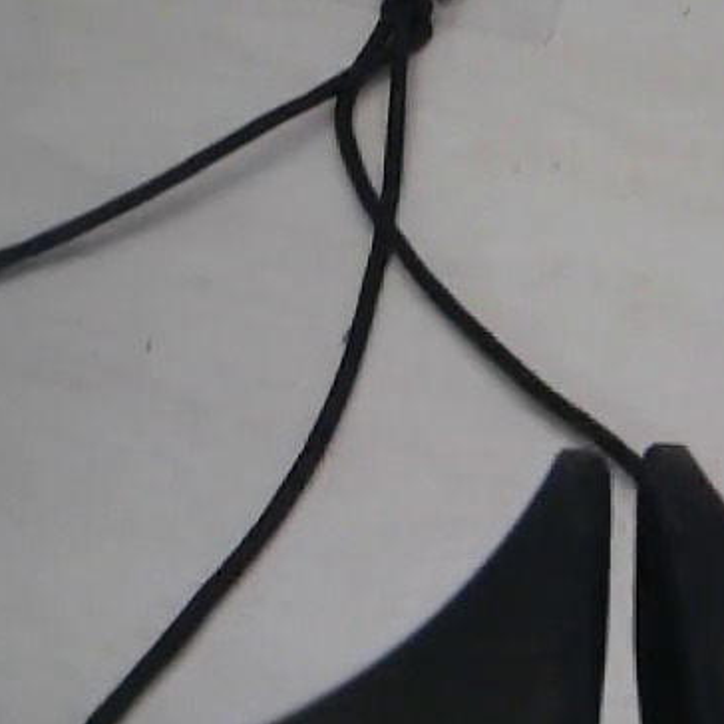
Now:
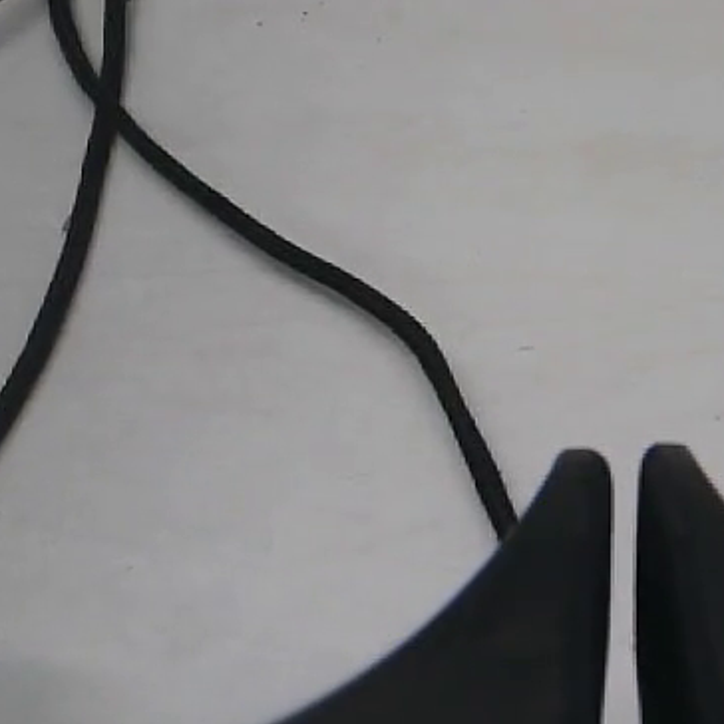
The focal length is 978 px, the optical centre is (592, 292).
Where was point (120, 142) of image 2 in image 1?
[394, 260]
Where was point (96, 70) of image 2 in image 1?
[376, 192]
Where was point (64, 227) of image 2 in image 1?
[345, 337]
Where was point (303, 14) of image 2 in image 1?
[555, 163]
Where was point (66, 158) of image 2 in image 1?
[345, 271]
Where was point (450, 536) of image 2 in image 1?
hidden
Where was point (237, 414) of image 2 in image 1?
[485, 540]
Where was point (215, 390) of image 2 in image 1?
[466, 513]
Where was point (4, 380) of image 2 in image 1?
[286, 476]
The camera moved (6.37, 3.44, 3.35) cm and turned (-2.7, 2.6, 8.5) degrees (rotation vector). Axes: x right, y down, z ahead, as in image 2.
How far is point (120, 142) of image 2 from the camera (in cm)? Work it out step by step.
Same point in image 1: (394, 260)
Lens distortion: small
Corrected for the turn = (394, 260) rotated by (2.7, -2.6, -8.5) degrees = (341, 247)
Parallax in x = 341 - 120 = 221 px
Pixels from centre = 341 - 592 = -251 px
Depth = (focal length × move right - pixels from centre × move ahead) / parallax = (978 × 6.37 - (-251) × 3.35) / 221 = (6229.86 - (-840.85)) / 221 = 7070.71 / 221 = 32.0 cm
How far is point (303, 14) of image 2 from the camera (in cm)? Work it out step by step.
Same point in image 1: (555, 163)
Lens distortion: small
Corrected for the turn = (555, 163) rotated by (2.7, -2.6, -8.5) degrees = (488, 126)
Parallax in x = 488 - 303 = 185 px
Pixels from centre = 488 - 592 = -104 px
Depth = (focal length × move right - pixels from centre × move ahead) / parallax = (978 × 6.37 - (-104) × 3.35) / 185 = (6229.86 - (-348.4)) / 185 = 6578.26 / 185 = 35.6 cm
